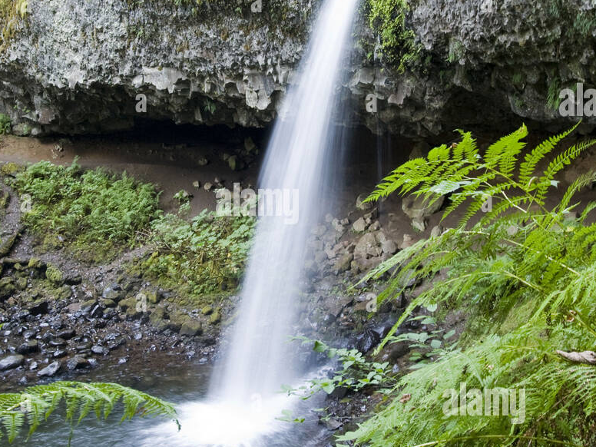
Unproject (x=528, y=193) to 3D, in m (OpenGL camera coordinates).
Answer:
(0.60, 0.08, -1.63)

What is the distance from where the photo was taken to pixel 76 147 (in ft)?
41.1

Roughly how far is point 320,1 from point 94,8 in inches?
166

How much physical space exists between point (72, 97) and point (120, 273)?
3.57 metres

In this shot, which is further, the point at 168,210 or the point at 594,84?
the point at 168,210

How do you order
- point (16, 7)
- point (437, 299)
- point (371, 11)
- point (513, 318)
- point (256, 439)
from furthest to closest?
point (16, 7), point (371, 11), point (256, 439), point (513, 318), point (437, 299)

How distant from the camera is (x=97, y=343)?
7.89 m

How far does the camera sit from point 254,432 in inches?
230

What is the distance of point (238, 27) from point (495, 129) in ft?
11.7

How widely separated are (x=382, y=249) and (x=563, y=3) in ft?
13.9

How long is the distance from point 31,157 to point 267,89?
257 inches

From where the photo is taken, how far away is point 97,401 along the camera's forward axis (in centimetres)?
153

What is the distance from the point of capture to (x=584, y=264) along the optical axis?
1679 millimetres

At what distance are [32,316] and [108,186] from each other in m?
3.43

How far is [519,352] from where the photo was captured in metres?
1.39

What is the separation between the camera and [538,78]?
6.02 m

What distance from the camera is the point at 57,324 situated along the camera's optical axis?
27.5ft

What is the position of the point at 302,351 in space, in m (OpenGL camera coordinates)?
(0.04, -1.62, -7.56)

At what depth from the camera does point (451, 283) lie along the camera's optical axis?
5.59 ft

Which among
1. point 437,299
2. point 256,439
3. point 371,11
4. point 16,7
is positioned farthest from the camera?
point 16,7

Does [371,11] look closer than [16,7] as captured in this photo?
Yes

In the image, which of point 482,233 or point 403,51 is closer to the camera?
point 482,233

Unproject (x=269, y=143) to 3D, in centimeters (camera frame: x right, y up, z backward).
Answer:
(-52, 140, -1057)
